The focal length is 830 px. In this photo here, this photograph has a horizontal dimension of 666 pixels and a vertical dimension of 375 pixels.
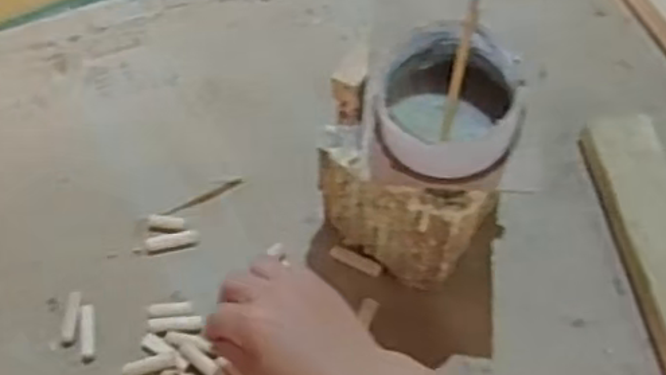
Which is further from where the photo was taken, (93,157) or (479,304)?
(93,157)

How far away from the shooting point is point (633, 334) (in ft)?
2.001

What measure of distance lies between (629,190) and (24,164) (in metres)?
0.488

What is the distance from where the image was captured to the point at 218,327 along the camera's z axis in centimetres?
50.6

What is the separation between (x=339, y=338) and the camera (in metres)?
0.474

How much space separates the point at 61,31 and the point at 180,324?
0.324 m

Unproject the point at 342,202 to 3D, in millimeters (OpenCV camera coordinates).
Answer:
(7, 11, 591)

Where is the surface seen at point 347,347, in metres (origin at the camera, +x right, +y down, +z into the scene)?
(0.008, 0.091, 0.470)

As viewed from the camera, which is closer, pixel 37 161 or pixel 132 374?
pixel 132 374

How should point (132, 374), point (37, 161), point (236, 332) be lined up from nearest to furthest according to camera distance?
point (236, 332), point (132, 374), point (37, 161)

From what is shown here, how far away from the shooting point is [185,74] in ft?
2.419

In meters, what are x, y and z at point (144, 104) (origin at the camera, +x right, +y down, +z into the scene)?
(-0.165, -0.073, 0.720)

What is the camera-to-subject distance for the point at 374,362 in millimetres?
465

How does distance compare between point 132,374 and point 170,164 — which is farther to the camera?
point 170,164

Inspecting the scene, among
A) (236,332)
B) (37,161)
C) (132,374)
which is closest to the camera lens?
(236,332)

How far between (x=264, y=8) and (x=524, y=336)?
0.380 m

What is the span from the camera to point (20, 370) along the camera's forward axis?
23.52 inches

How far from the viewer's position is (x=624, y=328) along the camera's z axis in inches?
24.12

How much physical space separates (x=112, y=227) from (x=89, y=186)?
45 mm

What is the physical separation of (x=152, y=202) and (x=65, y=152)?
0.092m

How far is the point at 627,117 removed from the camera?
67.6 centimetres

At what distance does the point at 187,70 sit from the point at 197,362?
0.275m

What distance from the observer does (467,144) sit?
50.0 cm
